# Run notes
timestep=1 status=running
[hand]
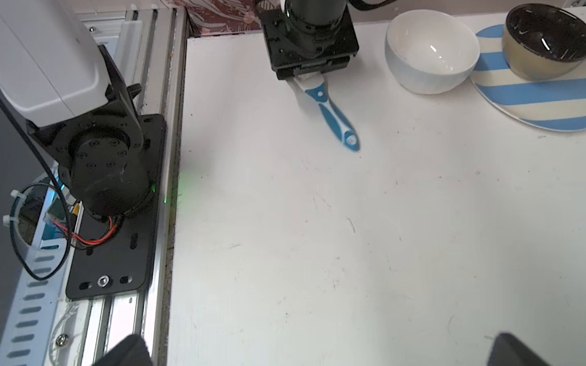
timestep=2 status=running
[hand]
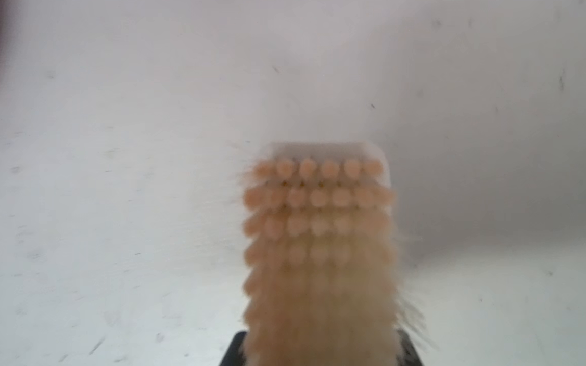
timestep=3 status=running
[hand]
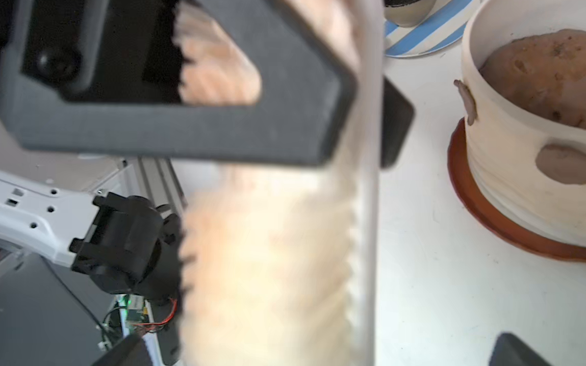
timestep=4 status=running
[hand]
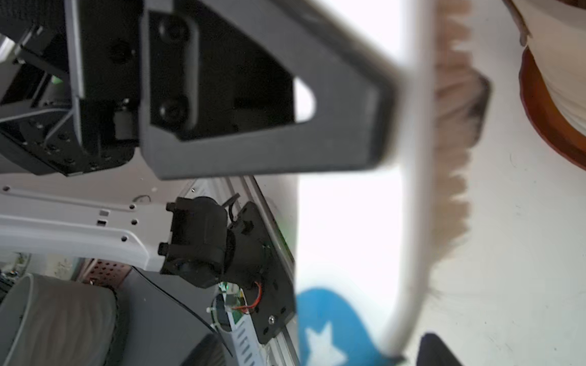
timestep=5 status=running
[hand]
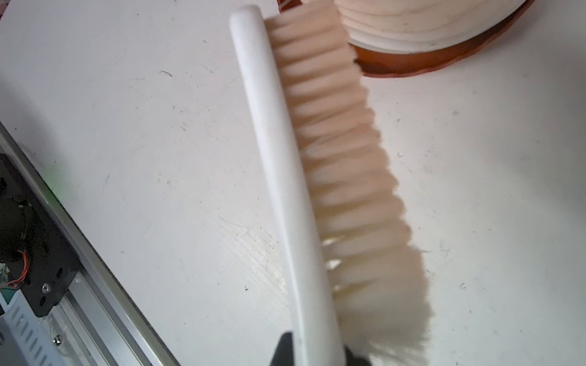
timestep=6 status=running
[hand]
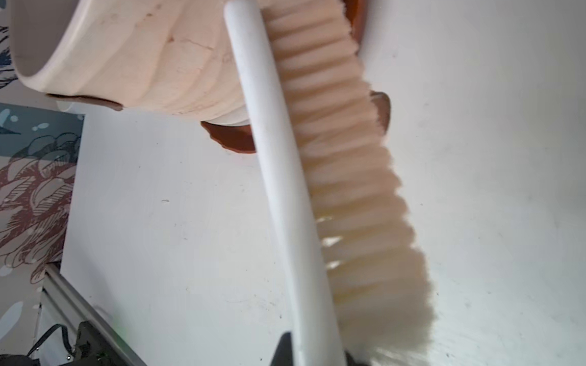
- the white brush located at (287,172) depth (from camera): 7.2 cm
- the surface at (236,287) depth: 34.1 cm
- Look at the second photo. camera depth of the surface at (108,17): 19.0 cm
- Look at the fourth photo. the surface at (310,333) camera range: 7.9 cm
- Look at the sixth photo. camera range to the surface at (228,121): 27.8 cm
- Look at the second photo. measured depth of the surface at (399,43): 16.9 cm
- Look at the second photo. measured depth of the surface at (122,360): 18.4 cm
